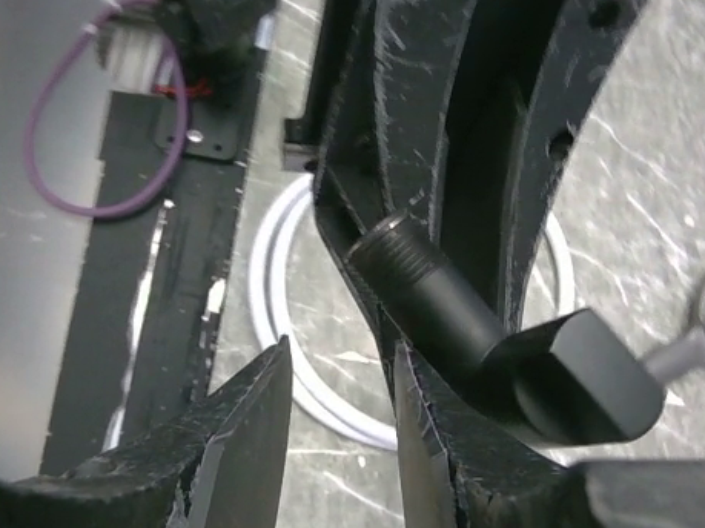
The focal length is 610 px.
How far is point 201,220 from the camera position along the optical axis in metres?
0.527

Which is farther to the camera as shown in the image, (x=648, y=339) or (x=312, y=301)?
(x=648, y=339)

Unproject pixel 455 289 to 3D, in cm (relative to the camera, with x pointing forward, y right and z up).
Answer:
(13.8, 2.4, -0.6)

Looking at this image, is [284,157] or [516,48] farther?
[284,157]

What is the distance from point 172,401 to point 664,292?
1.517 ft

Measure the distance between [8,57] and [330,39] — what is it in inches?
19.02

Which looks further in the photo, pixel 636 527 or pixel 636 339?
pixel 636 339

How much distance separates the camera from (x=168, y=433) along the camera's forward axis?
0.091 meters

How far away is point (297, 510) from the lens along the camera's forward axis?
48.6cm

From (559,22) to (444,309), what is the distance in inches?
2.84

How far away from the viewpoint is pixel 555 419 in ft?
0.371

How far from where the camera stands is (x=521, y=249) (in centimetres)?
16.5

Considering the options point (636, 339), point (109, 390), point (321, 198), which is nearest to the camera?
point (321, 198)

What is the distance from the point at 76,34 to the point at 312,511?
46.5 cm

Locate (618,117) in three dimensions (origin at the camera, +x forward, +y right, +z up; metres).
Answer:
(0.608, 0.268, 0.148)

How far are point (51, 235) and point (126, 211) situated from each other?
0.065 m

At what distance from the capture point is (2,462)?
46.4 cm

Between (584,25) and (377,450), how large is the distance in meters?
0.422

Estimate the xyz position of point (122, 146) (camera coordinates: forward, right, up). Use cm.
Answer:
(52.8, -19.9, 10.1)

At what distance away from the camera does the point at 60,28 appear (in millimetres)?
547

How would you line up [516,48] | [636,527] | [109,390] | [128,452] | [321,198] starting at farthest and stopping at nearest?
1. [109,390]
2. [321,198]
3. [516,48]
4. [128,452]
5. [636,527]

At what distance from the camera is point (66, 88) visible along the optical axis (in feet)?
1.758

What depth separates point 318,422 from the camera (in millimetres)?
504
